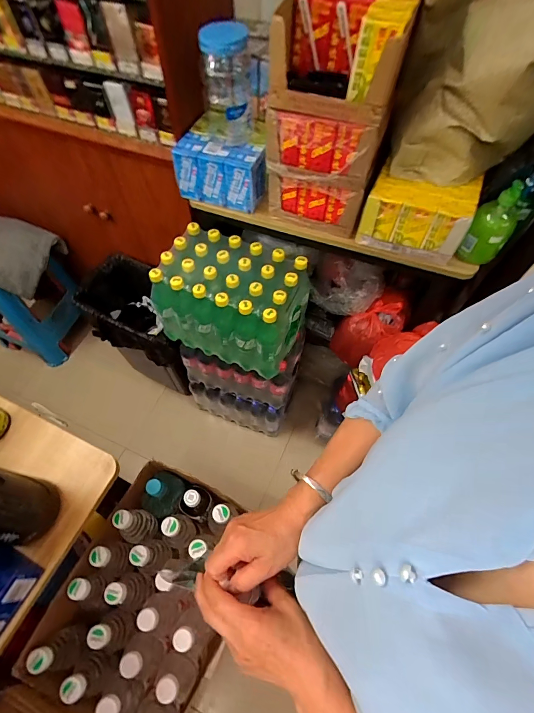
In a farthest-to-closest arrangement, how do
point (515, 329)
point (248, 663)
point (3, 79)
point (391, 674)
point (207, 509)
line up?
point (3, 79) → point (207, 509) → point (248, 663) → point (515, 329) → point (391, 674)

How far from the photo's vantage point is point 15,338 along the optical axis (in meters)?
1.445

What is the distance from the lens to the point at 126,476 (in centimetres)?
115.8

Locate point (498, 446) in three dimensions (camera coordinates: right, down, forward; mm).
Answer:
(122, 52, 177)

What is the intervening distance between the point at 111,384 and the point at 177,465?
0.542 metres

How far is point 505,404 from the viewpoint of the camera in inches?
7.47

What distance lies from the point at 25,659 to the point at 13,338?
1371 mm

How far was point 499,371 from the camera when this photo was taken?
0.684 ft

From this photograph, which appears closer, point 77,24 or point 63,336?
point 77,24

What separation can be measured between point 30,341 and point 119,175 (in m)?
0.870

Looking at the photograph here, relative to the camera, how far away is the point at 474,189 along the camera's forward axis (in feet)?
2.330

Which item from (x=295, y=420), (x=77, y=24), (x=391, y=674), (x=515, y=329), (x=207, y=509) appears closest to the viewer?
(x=391, y=674)

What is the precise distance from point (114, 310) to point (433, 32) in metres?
1.135

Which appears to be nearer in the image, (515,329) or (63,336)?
(515,329)

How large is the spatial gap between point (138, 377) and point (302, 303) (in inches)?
43.32

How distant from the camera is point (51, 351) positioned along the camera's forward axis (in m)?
1.485

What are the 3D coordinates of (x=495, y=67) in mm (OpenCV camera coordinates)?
(323, -397, 566)

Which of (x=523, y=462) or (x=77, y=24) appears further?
(x=77, y=24)

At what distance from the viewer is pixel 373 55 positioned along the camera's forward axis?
0.585m

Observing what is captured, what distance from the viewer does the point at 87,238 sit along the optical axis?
1.267 meters

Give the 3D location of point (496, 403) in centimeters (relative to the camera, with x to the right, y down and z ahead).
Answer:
(13.0, 3.1, 19.4)

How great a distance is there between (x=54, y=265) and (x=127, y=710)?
152.3 cm

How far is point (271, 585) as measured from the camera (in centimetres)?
32.3
